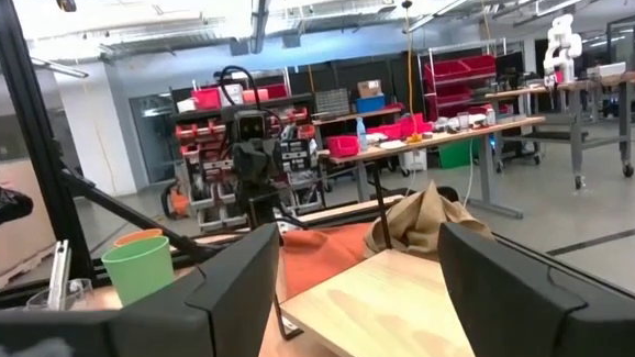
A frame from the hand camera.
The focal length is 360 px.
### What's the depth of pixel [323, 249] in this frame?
658 mm

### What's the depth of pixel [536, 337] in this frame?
63 mm

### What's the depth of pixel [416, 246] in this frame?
525 mm

